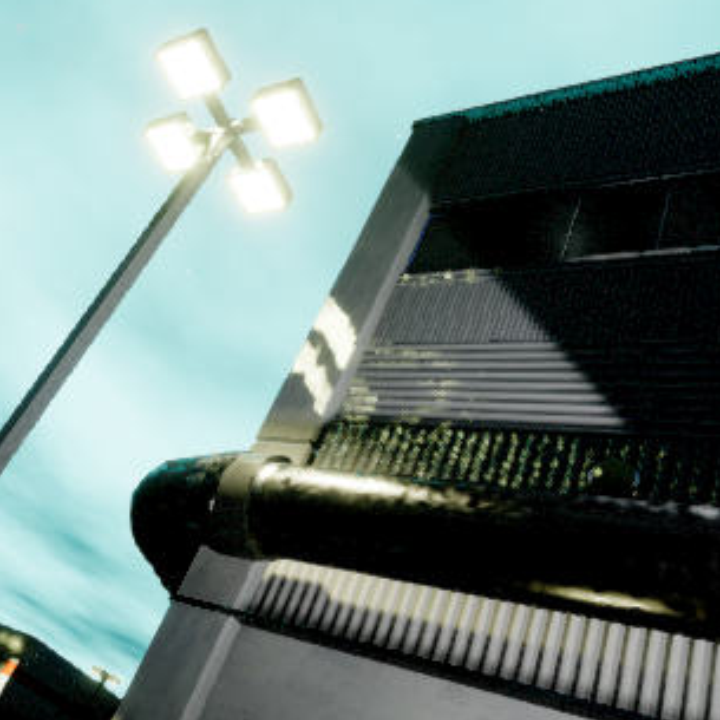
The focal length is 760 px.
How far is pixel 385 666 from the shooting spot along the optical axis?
7713 millimetres

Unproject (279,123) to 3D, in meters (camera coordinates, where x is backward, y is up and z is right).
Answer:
(-9.15, 2.79, -1.02)

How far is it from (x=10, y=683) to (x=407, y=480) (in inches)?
2354

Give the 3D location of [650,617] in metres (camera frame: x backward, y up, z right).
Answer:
(-6.12, -1.97, 2.13)

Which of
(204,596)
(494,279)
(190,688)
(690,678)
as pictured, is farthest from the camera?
(494,279)

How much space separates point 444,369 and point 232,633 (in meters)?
4.40

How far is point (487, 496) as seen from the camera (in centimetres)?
686

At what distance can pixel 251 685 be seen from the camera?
8.04 metres

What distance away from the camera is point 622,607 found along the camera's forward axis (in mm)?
6156

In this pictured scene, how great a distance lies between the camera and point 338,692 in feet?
25.2

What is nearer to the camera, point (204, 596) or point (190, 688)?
point (190, 688)

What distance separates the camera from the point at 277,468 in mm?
8045

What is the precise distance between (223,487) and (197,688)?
2285 millimetres

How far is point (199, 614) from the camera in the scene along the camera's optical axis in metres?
8.68

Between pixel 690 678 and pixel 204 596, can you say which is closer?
pixel 690 678

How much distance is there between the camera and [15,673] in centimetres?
5466

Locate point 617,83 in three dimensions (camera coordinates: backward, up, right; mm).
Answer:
(-13286, 4349, 3929)

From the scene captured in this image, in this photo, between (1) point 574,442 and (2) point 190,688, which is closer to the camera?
(2) point 190,688

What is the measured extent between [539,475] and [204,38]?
6.19m

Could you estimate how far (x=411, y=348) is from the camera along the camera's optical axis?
35.9 feet

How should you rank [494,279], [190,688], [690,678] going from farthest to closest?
1. [494,279]
2. [190,688]
3. [690,678]

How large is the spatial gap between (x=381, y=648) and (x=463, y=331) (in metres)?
4.70

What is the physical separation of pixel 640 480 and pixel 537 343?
8.02ft
